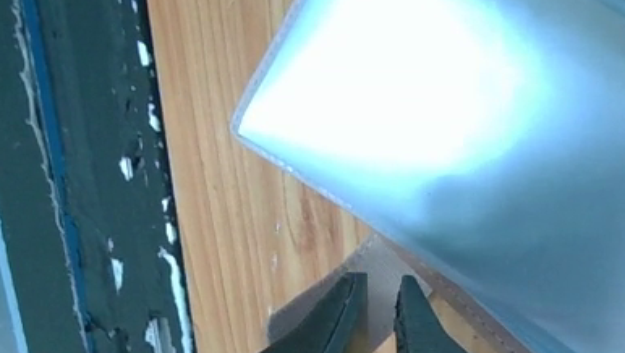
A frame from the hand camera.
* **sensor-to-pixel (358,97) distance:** 13.6 centimetres
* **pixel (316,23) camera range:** 13.7 centimetres
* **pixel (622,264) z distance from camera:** 11.8 centimetres
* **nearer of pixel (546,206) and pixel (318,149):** pixel (546,206)
